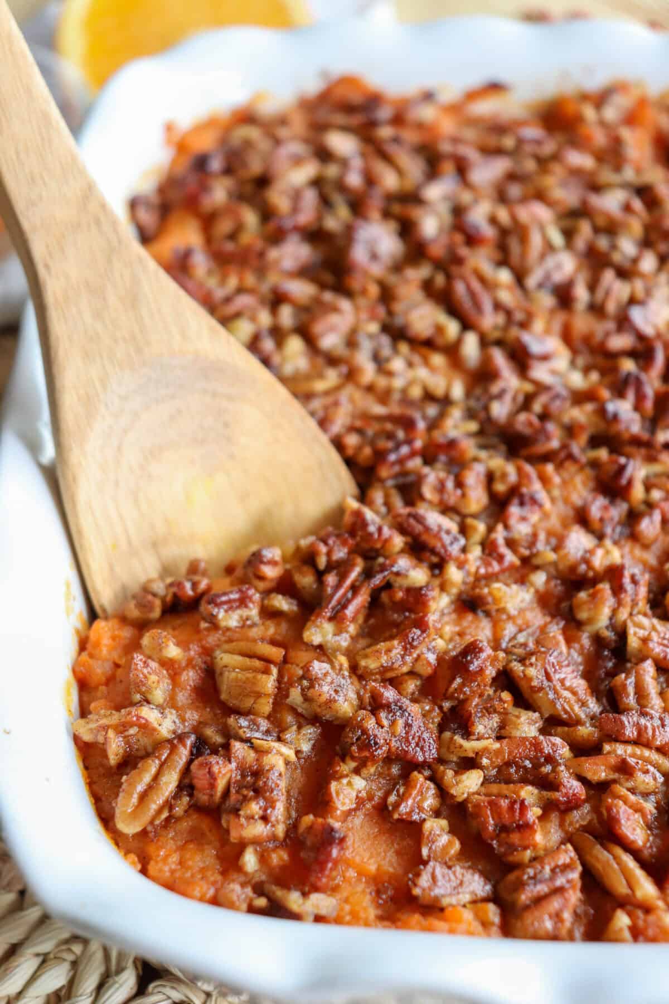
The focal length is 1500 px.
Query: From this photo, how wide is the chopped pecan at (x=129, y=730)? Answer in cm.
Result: 1.0 cm
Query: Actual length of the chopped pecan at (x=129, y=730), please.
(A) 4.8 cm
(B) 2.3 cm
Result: (B) 2.3 cm
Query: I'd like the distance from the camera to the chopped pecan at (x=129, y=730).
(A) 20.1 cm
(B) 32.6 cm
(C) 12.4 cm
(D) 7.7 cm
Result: (B) 32.6 cm
